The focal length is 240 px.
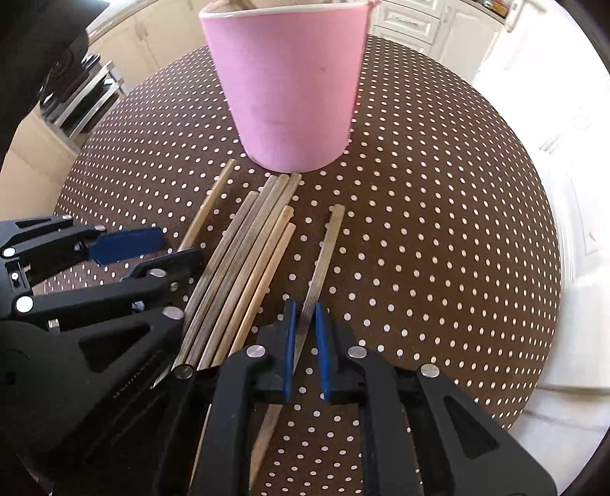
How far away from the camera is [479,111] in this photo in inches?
7.43

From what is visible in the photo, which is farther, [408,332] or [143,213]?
[143,213]

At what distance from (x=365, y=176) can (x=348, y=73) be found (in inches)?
3.12

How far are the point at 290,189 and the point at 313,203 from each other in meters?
0.018

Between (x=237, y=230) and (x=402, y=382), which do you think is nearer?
(x=402, y=382)

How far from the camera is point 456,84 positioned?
0.667 ft

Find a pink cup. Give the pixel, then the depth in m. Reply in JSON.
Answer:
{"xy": [289, 88], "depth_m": 0.092}

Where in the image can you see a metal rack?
(84, 91)

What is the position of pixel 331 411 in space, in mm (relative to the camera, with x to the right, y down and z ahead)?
(16, 97, 119)

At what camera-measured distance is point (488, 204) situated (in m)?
0.154

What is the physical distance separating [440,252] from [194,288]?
0.166 m

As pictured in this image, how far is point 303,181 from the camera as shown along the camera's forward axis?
0.522ft

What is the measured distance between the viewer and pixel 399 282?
140mm

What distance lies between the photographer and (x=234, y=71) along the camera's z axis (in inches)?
3.35

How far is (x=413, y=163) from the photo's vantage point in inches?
6.43

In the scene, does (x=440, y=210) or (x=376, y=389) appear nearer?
(x=376, y=389)

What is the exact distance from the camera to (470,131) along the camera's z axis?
0.585 ft

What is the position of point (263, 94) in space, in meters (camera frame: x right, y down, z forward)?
(-0.020, -0.076, 0.097)

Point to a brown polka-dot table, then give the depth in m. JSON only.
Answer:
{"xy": [438, 228], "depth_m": 0.149}

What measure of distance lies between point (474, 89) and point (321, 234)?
12.46 inches
